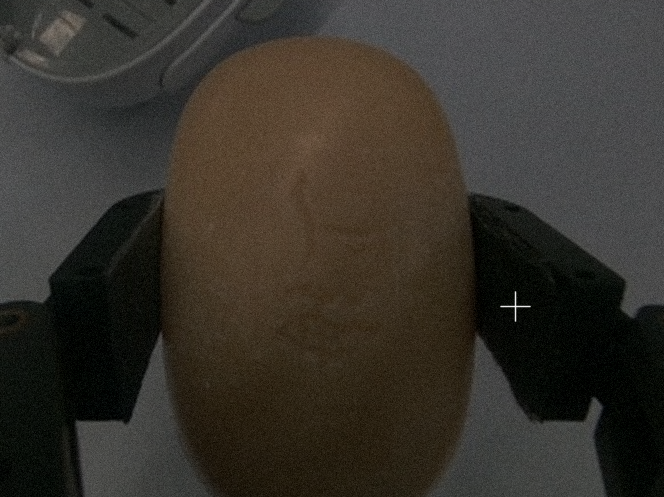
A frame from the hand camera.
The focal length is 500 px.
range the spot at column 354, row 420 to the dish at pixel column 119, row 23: 13.8 cm.
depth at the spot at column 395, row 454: 8.0 cm.
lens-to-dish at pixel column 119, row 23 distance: 14.7 cm.
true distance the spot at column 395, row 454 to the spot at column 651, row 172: 18.1 cm.
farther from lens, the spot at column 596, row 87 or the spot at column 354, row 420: The spot at column 596, row 87.
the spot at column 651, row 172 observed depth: 20.5 cm.
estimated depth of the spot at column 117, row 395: 7.4 cm.
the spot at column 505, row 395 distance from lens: 18.9 cm.
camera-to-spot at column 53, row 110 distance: 18.1 cm.
